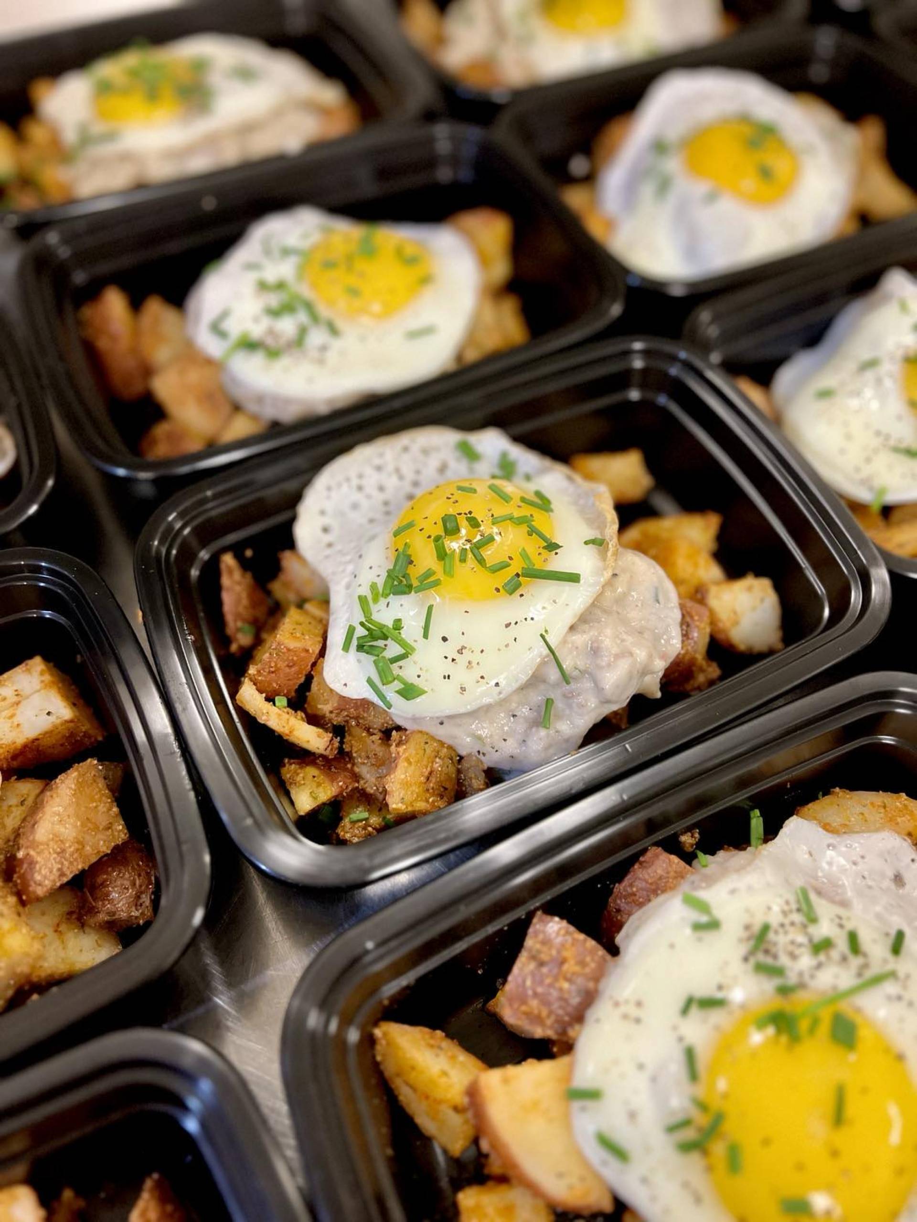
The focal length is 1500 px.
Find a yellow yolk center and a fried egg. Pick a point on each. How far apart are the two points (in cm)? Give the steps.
Yellow yolk center: at (474, 538), depth ~ 40.8 cm
Fried egg: at (481, 592), depth ~ 40.5 cm
Gap across the image ~ 1.5 cm
Depth gap = 40.8 - 40.5 = 0.3 cm
Total distance = sqrt(gap across the image**2 + depth gap**2) = sqrt(1.5**2 + 0.3**2) = 1.5 cm
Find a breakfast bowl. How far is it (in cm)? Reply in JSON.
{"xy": [356, 492], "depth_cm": 45.0}
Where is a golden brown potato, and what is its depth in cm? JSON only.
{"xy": [65, 831], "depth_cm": 39.0}
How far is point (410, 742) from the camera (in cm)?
40.6
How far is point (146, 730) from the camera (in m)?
0.395
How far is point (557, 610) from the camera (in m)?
0.405
